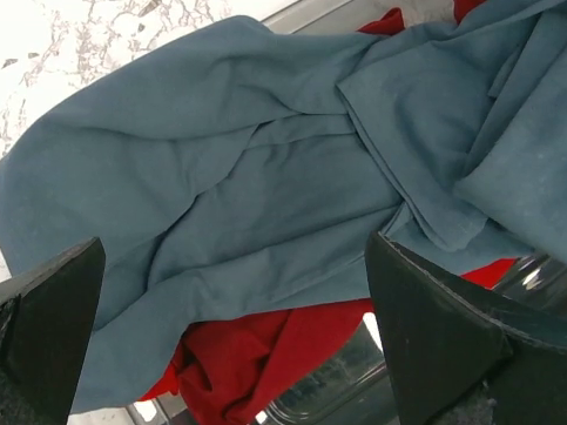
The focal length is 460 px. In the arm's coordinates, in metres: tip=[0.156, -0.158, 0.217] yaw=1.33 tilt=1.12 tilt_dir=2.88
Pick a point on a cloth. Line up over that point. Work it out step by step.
Cloth: pixel (175, 160)
Spot straight below the gripper: (223, 277)
Gap right in the image ~ -0.032 m
Gap up in the image ~ 0.075 m
Image right, in the arm's axes = (cos(yaw), sin(yaw)) = (cos(1.33), sin(1.33)) = (0.238, 0.971)
Image up, in the arm's axes = (-sin(yaw), cos(yaw)) = (-0.971, 0.238)
Move = gap right * image right + gap up * image up = -0.032 * (0.238, 0.971) + 0.075 * (-0.971, 0.238) = (-0.080, -0.013) m
Goal = tip + move = (0.156, -0.158) + (-0.080, -0.013) = (0.076, -0.171) m
Length of the move = sqrt((-0.080)**2 + (-0.013)**2) = 0.081 m
Lined up before moving (within 0.02 m)? 0.081 >= 0.02, so no
